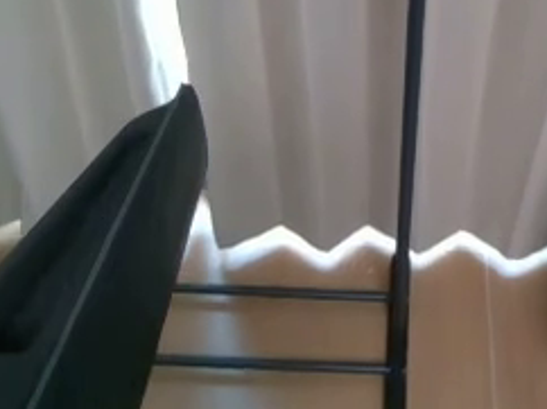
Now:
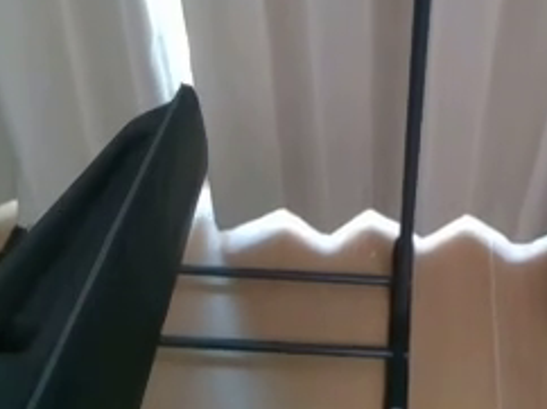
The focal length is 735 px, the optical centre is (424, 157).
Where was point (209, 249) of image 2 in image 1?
[208, 267]
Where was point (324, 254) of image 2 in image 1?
[322, 271]
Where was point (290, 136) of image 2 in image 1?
[288, 156]
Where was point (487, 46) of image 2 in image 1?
[479, 67]
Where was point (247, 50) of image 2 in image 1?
[245, 75]
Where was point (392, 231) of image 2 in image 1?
[388, 247]
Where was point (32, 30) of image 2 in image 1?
[34, 57]
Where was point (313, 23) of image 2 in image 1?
[309, 49]
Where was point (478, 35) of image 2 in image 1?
[470, 57]
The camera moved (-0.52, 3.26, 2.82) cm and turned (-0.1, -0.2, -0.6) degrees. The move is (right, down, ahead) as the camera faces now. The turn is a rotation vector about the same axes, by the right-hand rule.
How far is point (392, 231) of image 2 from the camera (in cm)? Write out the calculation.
In image 1: (388, 247)
Lens distortion: small
Corrected for the turn = (388, 247) rotated by (0.1, 0.2, 0.6) degrees = (390, 245)
Parallax in y = 245 − 231 = 14 px
Pixels from centre = 245 − 157 = 88 px
Depth = (focal length × move down − pixels from centre × move ahead) / parallax = (735 × 3.26 − 88 × 2.82) / 14 = (2396.1 − 248.16) / 14 = 2147.94 / 14 = 153.4 cm
